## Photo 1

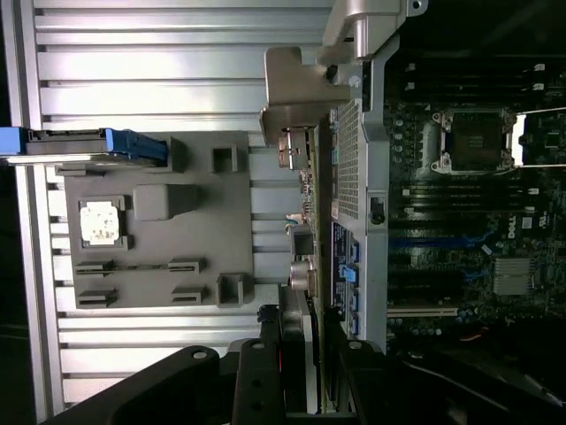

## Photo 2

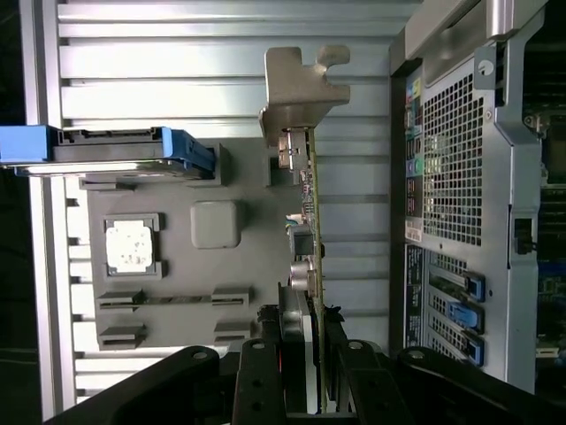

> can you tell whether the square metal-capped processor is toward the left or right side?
Left.
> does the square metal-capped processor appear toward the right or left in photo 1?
Right.
